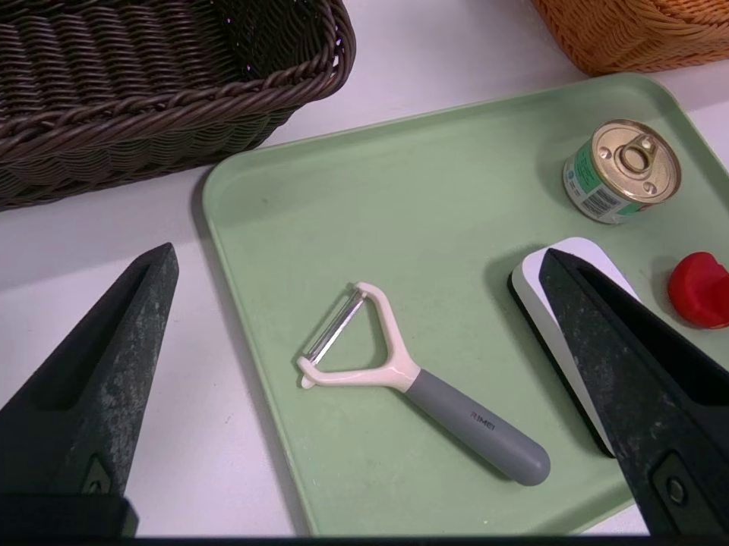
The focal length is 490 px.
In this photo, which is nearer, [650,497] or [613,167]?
[650,497]

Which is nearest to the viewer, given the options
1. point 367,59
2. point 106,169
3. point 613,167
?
point 106,169

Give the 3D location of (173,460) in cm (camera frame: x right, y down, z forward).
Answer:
(-9.7, 9.5, 23.8)

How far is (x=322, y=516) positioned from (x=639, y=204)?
275 millimetres

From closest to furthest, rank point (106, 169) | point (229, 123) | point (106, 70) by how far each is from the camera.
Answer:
1. point (229, 123)
2. point (106, 169)
3. point (106, 70)

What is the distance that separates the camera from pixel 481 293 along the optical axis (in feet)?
1.036

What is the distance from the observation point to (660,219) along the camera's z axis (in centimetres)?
37.6

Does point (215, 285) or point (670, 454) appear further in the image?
point (215, 285)

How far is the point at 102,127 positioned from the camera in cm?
18.9

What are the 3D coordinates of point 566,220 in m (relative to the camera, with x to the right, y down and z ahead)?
(0.140, -0.037, 0.356)

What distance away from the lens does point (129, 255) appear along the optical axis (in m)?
0.272

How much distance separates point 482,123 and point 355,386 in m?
0.220

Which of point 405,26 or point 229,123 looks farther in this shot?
point 405,26

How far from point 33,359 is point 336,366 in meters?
0.160

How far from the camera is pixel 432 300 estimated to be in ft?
1.002

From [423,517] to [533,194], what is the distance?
226 millimetres

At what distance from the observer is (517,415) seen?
29.1 centimetres

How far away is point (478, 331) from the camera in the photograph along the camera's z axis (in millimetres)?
305

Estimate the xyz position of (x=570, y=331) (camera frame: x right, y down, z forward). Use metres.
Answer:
(0.046, 0.013, 0.114)

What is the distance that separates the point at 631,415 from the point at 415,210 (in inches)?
9.67

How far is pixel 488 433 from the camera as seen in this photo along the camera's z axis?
261 mm

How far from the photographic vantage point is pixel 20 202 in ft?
0.850

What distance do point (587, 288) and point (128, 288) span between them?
0.313 feet
